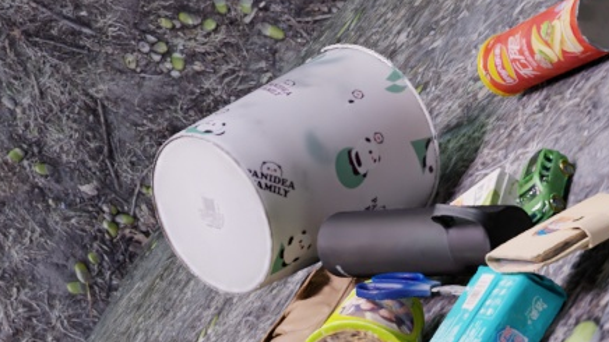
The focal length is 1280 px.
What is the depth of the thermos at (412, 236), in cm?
119.8
